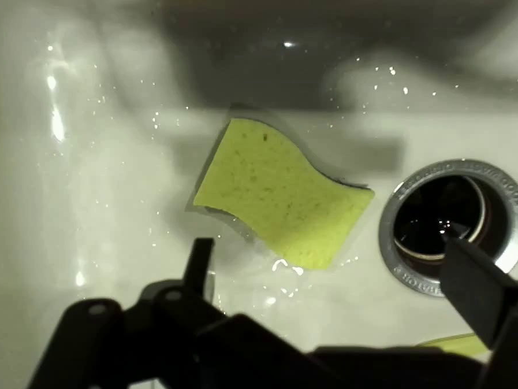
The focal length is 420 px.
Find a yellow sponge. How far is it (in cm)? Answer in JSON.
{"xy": [263, 184], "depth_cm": 32.0}
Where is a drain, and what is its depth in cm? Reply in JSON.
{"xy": [460, 200], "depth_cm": 31.1}
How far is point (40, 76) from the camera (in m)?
0.311
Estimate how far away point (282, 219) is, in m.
0.327
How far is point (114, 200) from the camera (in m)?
0.338
